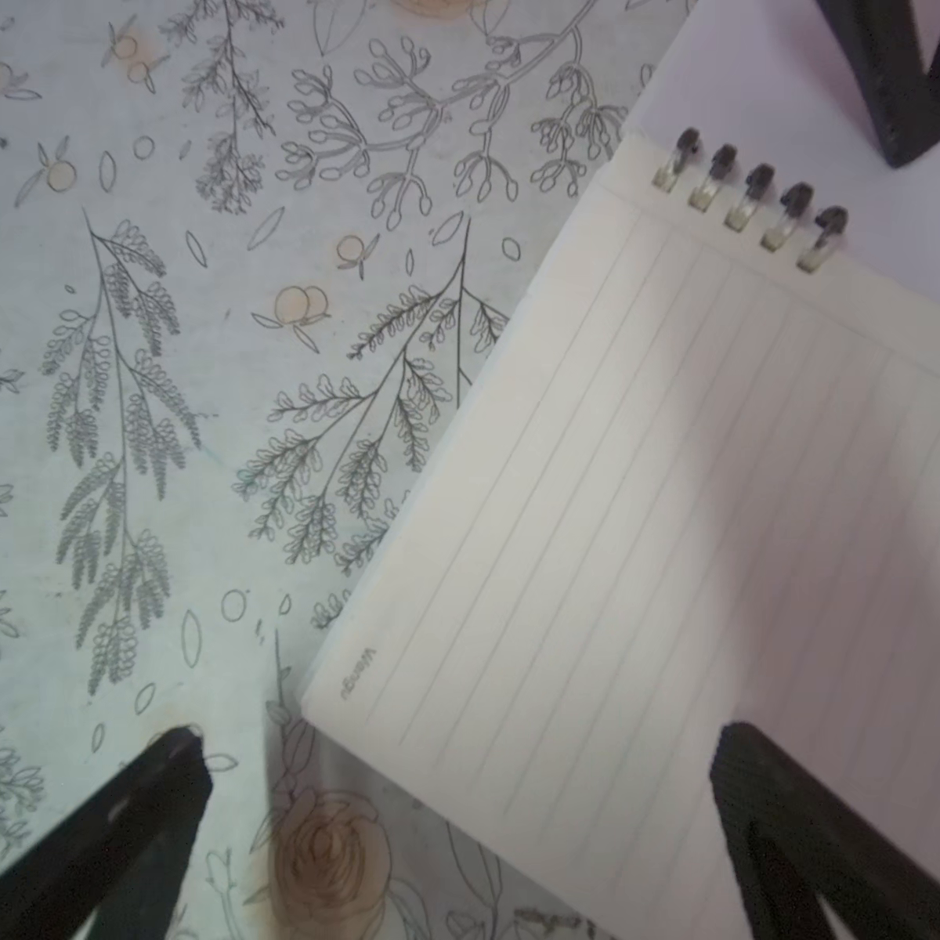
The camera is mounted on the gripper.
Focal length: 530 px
Q: What is the fingertip distance to the white notebook located at x=771, y=500?
(1) 158mm
(2) 89mm
A: (2)
